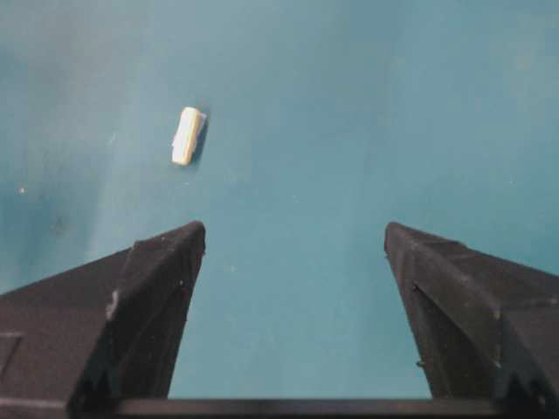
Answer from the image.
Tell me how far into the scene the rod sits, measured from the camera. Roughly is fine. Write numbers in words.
Twenty-four centimetres
